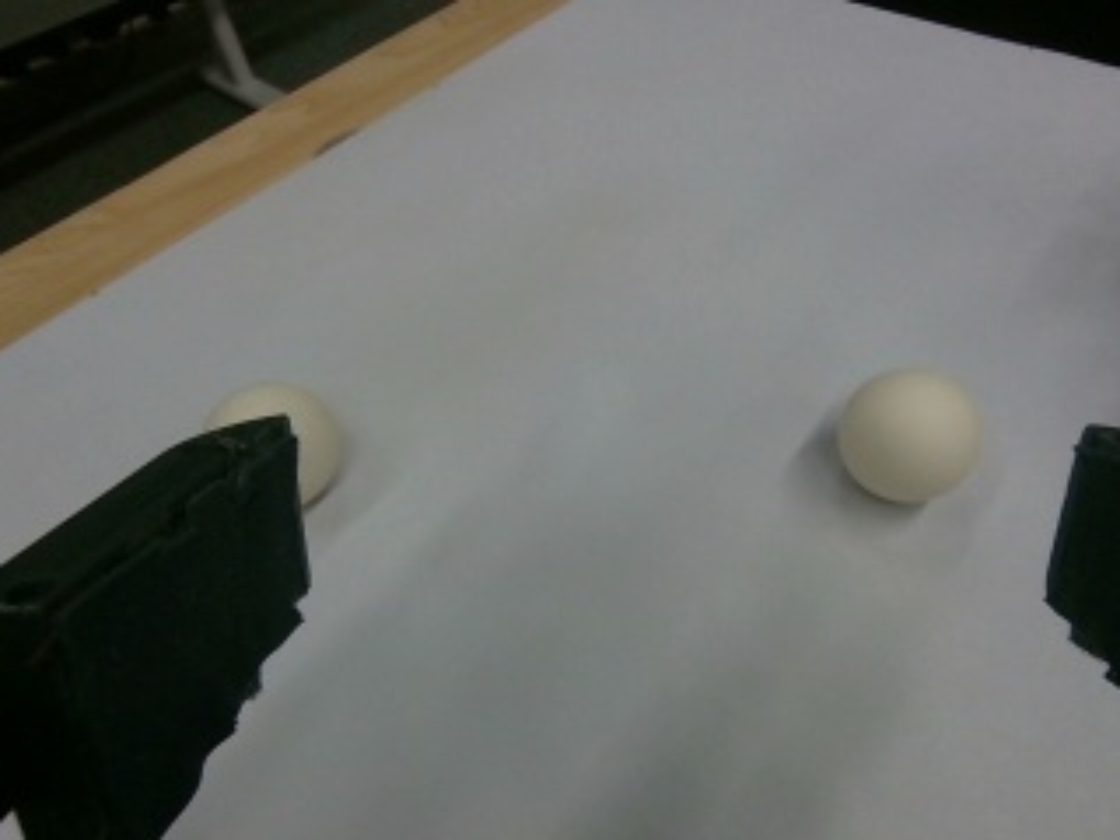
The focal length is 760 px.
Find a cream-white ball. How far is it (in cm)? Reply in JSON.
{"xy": [911, 421], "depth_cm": 21.2}
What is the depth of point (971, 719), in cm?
19.7
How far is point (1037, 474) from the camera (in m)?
0.242
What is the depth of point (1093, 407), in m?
0.258
